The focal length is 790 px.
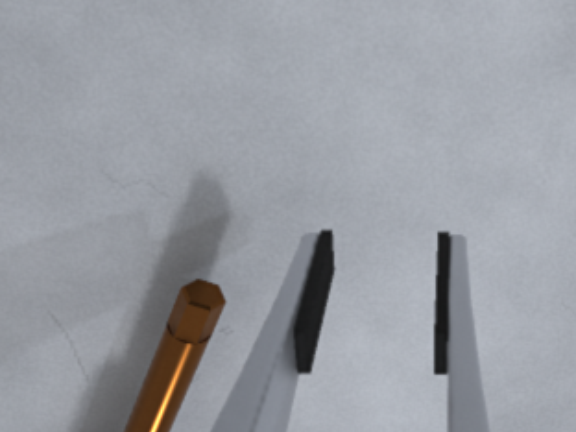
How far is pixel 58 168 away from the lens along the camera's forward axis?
17.4 centimetres

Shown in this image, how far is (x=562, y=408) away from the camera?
0.20 metres

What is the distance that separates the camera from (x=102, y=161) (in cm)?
17.2

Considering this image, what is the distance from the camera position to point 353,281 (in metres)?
0.18

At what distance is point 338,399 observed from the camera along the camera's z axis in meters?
0.20
